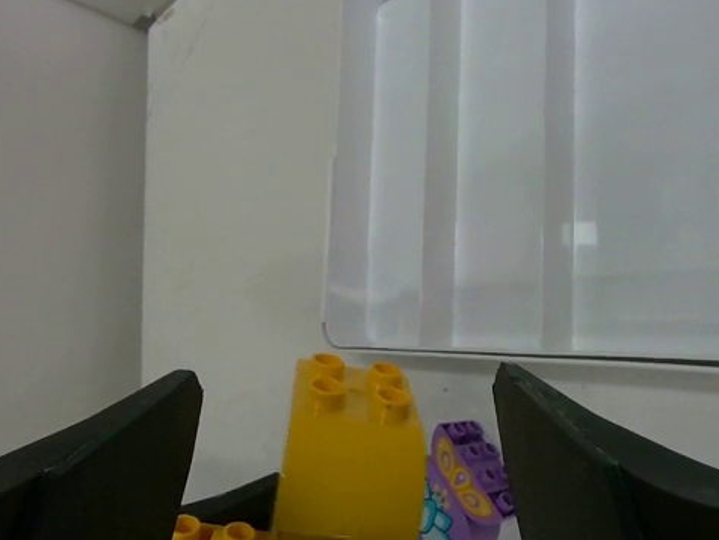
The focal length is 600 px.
Q: What's the depth of the purple brick at (465, 484) in this frame? Use centimetres. Tell me briefly.
A: 32.2 cm from the camera.
Q: When you look at this photo, can you tell me which of the two, the spot at (487, 515) or the spot at (221, 233), is positioned farther away from the camera that took it? Tell me briefly.
A: The spot at (221, 233) is the farther one.
Q: Is the spot at (24, 179) nearer to the camera than the spot at (573, 336), or the other way round? Tell me briefly.
A: Pretty sure it's the spot at (573, 336).
Q: What's the spatial distance between the purple brick at (465, 484) and the spot at (573, 336)? Use centimetres. Tell me briefly.
A: ~10.0 cm
Q: The spot at (582, 15) — depth? Use centimetres. Tell me briefly.
A: It's roughly 33.3 cm from the lens.
Q: what depth is the spot at (391, 214) at
Use centimetres. Tell me briefly.
A: Roughly 42.5 cm from the viewpoint.
